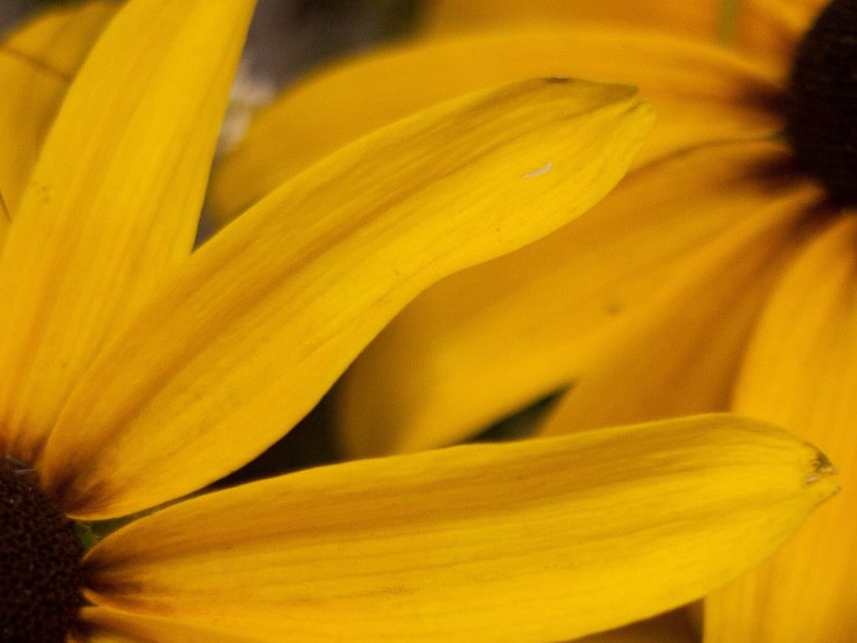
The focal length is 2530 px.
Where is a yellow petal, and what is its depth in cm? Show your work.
Location: (469, 542)
Endpoints: (91, 586), (829, 492)
Span in pixels = √((829 - 91)² + (586 - 492)²) = 744 px
Physical span ≈ 4.1 cm
Distance = focal length × physical span / span in pixels = 2530 × 4.1 / 744 = 13.9 cm
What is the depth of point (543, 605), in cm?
13.7
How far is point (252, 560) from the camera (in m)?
0.143
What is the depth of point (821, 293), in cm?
15.7
